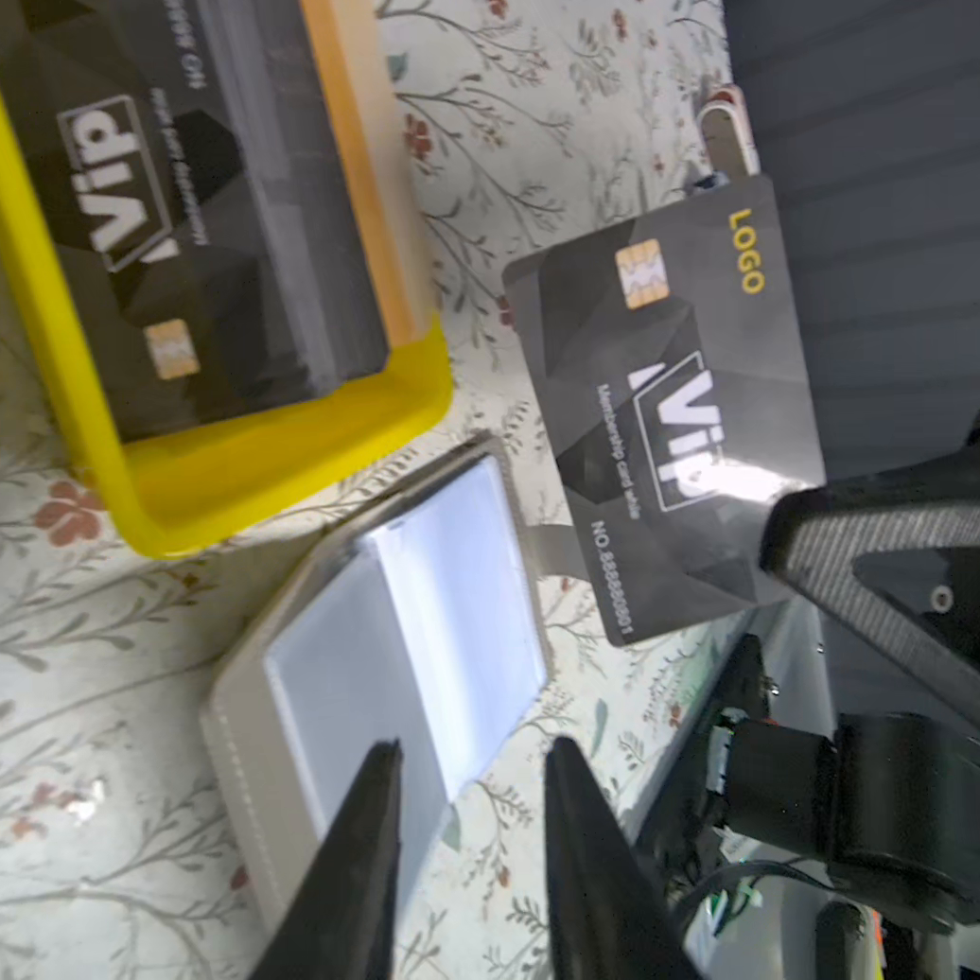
### From this camera angle, which side of the credit cards @ (x=170, y=179) should you search to find the black VIP card @ (x=662, y=406): right or left?
right

### In a left-right flipped copy of this picture, which side would the black VIP card @ (x=662, y=406) be on relative to the credit cards @ (x=170, y=179), right or left?
left

